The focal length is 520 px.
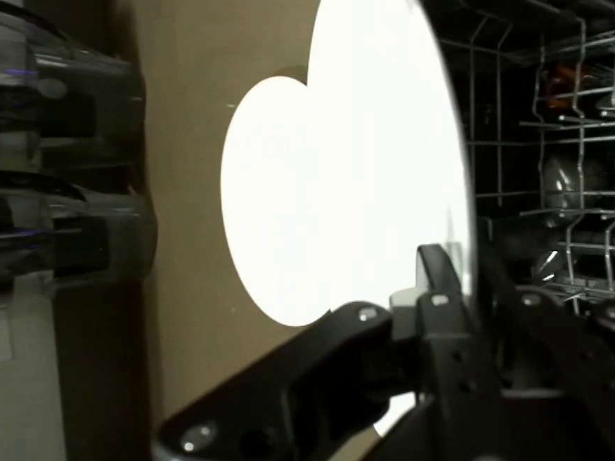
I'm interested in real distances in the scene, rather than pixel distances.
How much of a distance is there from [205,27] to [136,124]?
24.3 centimetres

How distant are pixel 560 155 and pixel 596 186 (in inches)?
2.19

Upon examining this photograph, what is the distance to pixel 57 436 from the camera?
2.850 ft

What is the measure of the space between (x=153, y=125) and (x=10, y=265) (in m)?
0.24

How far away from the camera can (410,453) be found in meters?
0.08

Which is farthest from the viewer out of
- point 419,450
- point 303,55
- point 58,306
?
point 58,306

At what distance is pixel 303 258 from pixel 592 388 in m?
0.34

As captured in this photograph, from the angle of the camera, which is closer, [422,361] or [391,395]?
[422,361]

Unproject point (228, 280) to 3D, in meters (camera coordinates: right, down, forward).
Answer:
(-0.083, 0.053, 0.568)

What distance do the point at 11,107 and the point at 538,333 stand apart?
2.343ft

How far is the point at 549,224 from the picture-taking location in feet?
1.82

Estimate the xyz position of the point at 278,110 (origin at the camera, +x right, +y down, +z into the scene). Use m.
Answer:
(-0.022, -0.096, 0.418)

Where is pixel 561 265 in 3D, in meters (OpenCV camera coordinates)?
(0.294, 0.040, 0.567)

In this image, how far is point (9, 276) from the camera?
0.67 m

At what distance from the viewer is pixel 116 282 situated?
758mm

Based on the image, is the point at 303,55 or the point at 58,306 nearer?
the point at 303,55

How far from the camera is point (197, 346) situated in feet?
2.18

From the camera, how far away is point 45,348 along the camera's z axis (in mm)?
842

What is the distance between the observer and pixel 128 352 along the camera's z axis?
0.90m

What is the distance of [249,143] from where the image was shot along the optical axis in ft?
1.49

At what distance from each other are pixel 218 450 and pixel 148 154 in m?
0.71

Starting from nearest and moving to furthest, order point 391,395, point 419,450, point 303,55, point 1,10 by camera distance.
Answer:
point 419,450
point 391,395
point 303,55
point 1,10

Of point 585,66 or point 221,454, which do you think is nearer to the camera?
point 221,454
